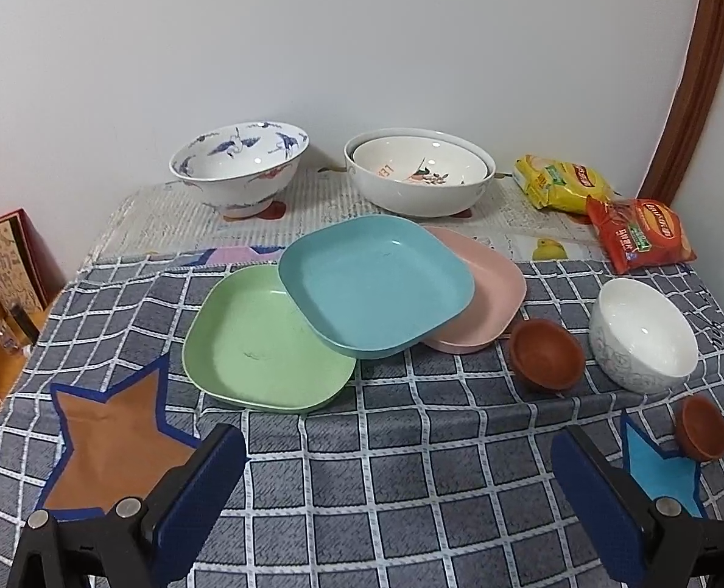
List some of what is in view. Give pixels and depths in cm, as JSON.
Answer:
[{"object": "blue-patterned bowl", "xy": [238, 163], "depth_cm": 50.2}, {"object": "green plate", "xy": [260, 349], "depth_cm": 31.0}, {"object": "pink plate", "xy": [488, 294], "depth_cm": 35.6}, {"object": "white bowl", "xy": [643, 333], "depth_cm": 30.1}, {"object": "brown bowl", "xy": [546, 352], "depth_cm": 30.1}, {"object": "blue plate", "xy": [376, 282], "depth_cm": 32.4}]

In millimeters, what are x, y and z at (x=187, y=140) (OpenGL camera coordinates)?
(-272, 239, -500)

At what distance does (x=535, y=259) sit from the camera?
412 millimetres

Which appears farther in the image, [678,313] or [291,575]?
[678,313]

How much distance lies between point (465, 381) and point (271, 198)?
12.38 inches

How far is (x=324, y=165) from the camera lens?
560 millimetres

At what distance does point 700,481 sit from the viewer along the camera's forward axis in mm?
199

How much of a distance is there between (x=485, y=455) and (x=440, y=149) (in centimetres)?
43.3

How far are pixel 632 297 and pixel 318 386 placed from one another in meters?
0.32

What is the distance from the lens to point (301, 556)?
7.36 inches

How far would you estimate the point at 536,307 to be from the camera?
0.35m

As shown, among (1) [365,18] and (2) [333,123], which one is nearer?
(1) [365,18]

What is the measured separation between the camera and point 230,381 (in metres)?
0.28

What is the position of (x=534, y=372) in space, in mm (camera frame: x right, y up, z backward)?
(145, -66, -288)

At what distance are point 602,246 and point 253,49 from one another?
0.56 metres

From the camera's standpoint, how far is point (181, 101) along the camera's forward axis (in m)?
0.46

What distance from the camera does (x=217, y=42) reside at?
410 mm

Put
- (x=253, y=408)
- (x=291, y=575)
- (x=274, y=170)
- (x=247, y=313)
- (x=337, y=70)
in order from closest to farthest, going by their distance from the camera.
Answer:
(x=291, y=575), (x=253, y=408), (x=247, y=313), (x=274, y=170), (x=337, y=70)
